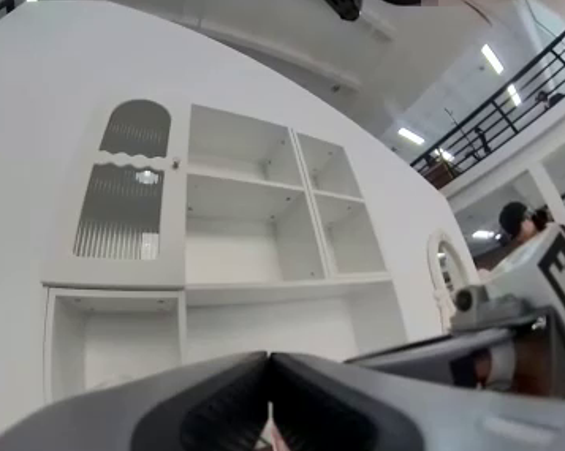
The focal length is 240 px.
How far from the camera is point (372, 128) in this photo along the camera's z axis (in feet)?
13.793

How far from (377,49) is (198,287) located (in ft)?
14.719

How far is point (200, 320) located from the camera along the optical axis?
0.682 metres

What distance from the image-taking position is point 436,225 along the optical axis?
1.776 m

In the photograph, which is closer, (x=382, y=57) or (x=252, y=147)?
(x=252, y=147)

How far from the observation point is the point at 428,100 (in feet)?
11.896

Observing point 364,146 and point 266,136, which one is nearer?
point 266,136

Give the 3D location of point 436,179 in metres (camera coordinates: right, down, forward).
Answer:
(2.547, -0.774, 3.623)

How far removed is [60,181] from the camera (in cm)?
61.7

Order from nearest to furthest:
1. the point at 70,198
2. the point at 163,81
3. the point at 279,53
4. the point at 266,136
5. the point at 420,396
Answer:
the point at 420,396 → the point at 70,198 → the point at 266,136 → the point at 163,81 → the point at 279,53

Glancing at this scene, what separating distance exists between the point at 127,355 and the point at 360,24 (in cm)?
455.4

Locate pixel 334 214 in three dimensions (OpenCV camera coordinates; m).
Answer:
(0.222, -0.048, 1.008)

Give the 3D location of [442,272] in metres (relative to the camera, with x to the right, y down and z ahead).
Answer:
(1.105, 0.315, 1.480)

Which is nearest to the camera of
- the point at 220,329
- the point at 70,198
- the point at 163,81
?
the point at 70,198

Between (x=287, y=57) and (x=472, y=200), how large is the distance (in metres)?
3.359

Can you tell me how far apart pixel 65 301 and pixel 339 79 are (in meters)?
4.561

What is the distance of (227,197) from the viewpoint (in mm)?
773

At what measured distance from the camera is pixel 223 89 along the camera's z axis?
4.214 ft

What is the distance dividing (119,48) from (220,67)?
2.142 feet

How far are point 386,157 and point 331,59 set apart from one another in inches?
107.26

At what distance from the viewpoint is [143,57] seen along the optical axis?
1115 mm

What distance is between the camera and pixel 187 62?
127.1cm
